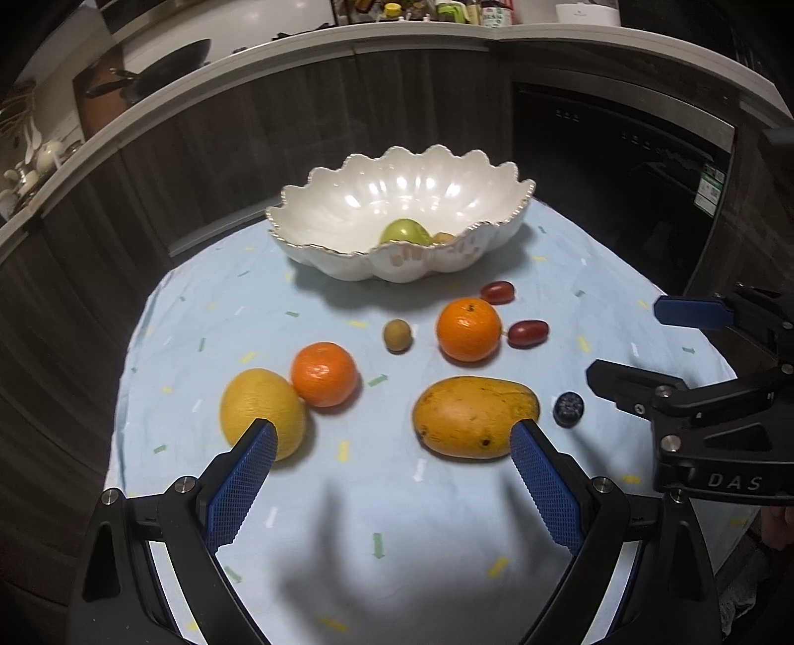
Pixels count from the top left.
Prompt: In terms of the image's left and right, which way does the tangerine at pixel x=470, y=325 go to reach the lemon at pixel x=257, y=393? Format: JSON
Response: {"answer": "left"}

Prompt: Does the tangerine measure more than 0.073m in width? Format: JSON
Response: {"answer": false}

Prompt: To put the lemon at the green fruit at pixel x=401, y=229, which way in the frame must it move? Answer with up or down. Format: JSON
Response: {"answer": "up"}

